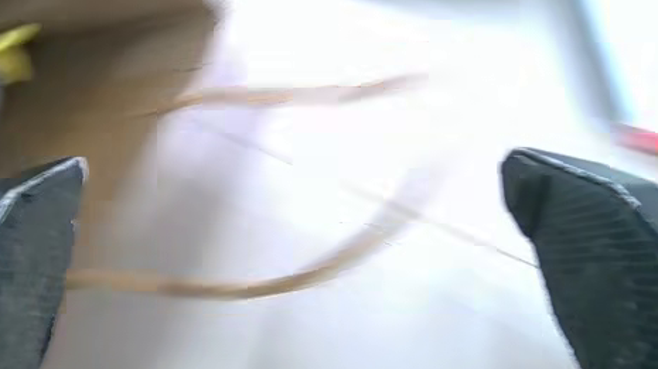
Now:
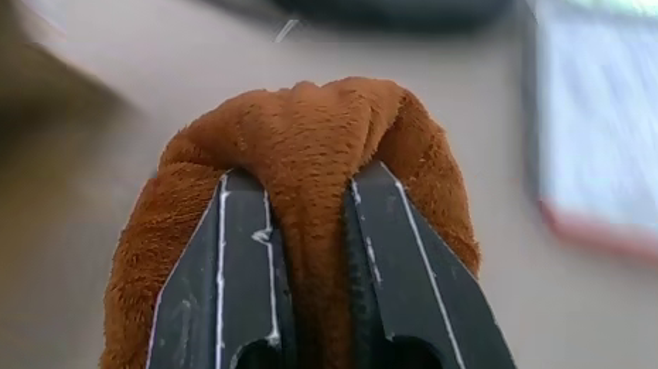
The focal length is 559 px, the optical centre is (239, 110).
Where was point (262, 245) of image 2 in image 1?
on the gripper
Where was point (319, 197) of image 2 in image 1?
moved
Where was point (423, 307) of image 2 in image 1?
on the gripper
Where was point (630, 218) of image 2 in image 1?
out of view
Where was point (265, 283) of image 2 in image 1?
on the gripper
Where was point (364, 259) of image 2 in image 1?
on the gripper
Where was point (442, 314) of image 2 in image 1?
on the gripper
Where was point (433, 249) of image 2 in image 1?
on the gripper
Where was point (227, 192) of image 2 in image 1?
on the gripper
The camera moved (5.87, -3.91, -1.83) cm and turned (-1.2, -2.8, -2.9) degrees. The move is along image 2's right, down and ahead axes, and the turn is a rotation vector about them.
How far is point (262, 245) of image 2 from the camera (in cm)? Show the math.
Match in image 1: it moves with the camera, so can't triangulate
Depth by eye: about 6.8 cm
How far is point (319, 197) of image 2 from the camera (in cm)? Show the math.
Match in image 1: it moved, so can't triangulate
Depth by eye: about 7.6 cm
